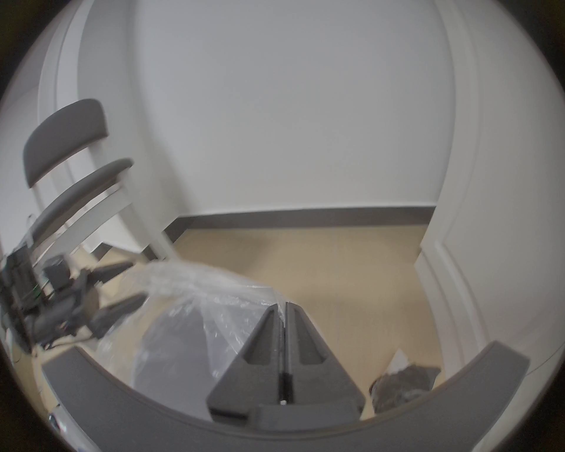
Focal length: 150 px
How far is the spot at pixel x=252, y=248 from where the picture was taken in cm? 58.6 cm.
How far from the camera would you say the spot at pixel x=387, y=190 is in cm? 46.7 cm.
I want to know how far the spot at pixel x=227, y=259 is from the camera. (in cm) 55.6 cm.
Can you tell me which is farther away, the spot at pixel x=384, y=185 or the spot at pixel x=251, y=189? The spot at pixel x=251, y=189.
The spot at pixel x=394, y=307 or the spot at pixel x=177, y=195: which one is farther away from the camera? The spot at pixel x=177, y=195.
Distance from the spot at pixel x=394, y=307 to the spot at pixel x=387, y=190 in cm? 38.0 cm.
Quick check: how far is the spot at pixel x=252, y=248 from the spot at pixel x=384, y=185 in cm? 53.8 cm.
